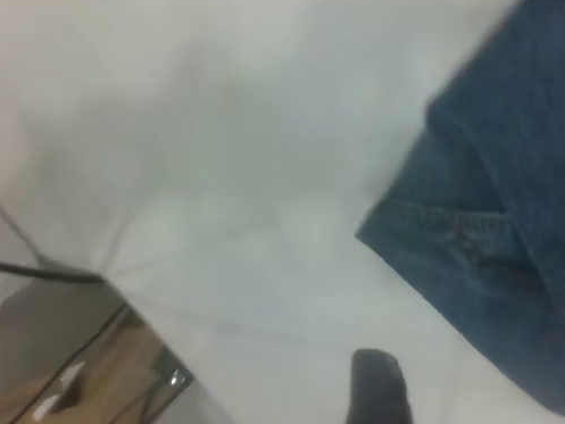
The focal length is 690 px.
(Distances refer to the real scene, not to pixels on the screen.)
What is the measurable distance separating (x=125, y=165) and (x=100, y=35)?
0.085 meters

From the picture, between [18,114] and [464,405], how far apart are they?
1.127 feet

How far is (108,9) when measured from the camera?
0.441 m

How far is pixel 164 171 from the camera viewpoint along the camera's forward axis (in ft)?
1.427

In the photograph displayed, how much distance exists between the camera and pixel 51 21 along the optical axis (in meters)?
0.460

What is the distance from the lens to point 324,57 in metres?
0.386

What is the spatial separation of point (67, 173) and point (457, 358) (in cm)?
27.6

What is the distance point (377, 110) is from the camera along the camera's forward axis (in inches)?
14.81

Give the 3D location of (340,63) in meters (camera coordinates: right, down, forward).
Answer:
(0.032, -0.082, 0.383)

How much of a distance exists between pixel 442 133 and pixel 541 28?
0.066 m

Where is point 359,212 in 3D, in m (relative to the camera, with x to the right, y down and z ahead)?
(0.043, 0.000, 0.385)

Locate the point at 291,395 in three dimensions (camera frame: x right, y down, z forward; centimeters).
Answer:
(0.5, 10.8, 41.0)

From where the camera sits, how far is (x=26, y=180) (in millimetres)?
480

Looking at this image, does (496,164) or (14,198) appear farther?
(14,198)

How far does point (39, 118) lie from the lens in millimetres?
472

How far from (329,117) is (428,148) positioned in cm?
6.0

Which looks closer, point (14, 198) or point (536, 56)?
point (536, 56)

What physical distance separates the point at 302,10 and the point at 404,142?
0.310 ft

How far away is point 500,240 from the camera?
1.139ft

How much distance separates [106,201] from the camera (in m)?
0.455
